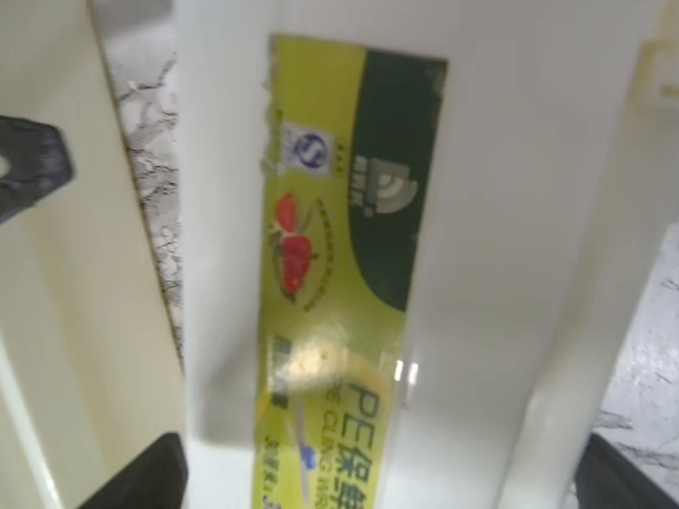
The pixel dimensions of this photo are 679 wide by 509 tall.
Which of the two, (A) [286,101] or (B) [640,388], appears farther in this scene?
(B) [640,388]

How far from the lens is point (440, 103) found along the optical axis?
2.39 inches

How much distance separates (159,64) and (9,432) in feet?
0.507

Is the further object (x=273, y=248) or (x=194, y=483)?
(x=194, y=483)

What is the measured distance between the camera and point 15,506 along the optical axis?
0.191 meters

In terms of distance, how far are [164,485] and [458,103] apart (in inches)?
3.61

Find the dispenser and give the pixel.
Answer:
(499, 251)

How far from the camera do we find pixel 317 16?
6.3 cm

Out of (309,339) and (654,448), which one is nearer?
(309,339)

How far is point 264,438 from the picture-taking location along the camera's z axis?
0.097 meters

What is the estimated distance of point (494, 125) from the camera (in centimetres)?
5.9

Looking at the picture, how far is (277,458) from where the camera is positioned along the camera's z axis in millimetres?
98

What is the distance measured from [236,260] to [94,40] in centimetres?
17.9

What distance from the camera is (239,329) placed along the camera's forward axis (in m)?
0.089

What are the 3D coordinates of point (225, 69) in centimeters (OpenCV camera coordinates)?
(-1.9, -2.9, 7.1)

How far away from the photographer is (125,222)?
217mm

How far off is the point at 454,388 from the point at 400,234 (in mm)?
29

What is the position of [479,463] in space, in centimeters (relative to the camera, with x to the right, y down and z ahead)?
(2.8, 3.8, 8.1)
